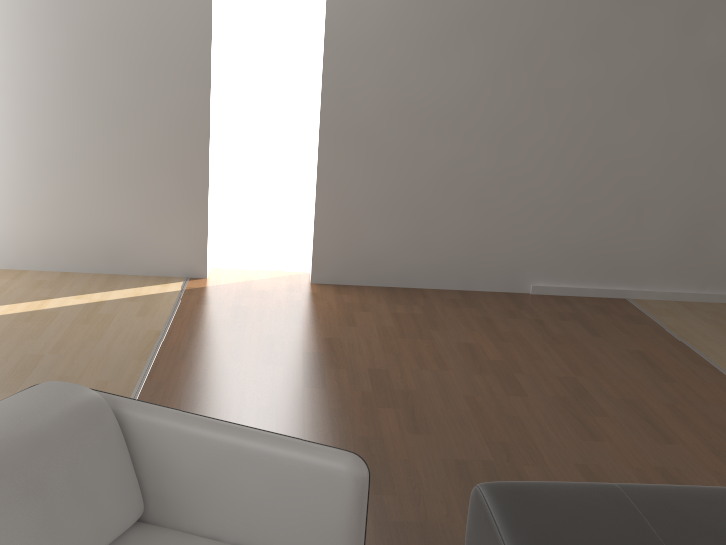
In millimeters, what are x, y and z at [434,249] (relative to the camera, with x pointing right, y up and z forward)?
(481, 152, 5959)

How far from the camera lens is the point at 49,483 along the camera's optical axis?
6.14 feet

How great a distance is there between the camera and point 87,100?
5.54 meters

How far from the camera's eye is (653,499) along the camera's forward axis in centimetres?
254

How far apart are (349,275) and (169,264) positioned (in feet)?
3.99

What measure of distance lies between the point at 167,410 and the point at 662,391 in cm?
301

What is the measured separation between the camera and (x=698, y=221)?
605 centimetres

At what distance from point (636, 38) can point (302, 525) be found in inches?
182

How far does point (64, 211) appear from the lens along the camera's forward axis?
570 cm

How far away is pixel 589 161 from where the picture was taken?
5.89m

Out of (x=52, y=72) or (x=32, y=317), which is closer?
(x=32, y=317)

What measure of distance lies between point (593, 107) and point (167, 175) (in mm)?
2797

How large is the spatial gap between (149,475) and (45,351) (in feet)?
7.90

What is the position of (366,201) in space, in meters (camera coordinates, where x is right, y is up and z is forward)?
(0.02, 0.47, 5.84)

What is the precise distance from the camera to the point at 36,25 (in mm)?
5407

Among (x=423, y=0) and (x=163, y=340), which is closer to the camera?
(x=163, y=340)

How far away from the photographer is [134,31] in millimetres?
5462

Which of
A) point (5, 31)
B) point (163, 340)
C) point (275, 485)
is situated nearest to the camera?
point (275, 485)

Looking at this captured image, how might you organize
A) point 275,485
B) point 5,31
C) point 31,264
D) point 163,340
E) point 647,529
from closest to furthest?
point 275,485, point 647,529, point 163,340, point 5,31, point 31,264

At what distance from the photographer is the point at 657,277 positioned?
6.13 metres

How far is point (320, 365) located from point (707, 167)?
3.15 m

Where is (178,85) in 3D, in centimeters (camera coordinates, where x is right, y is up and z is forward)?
(-117, 118, 556)

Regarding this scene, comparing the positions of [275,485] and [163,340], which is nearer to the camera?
[275,485]
